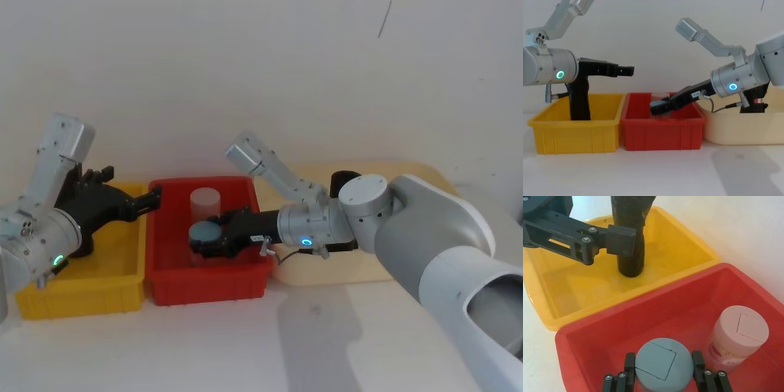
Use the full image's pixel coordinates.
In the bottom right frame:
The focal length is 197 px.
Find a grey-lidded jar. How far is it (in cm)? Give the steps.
Pixel: (664, 365)
Endpoints: (635, 366), (693, 366)
Size in pixels = 693 − 635 = 58 px
Actual size ≈ 4.8 cm
Depth = focal length × actual size ÷ size in pixels = 197 × 4.8 ÷ 58 = 16.3 cm
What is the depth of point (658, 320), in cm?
27.1
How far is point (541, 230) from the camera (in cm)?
12.3
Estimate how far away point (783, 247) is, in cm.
25.0
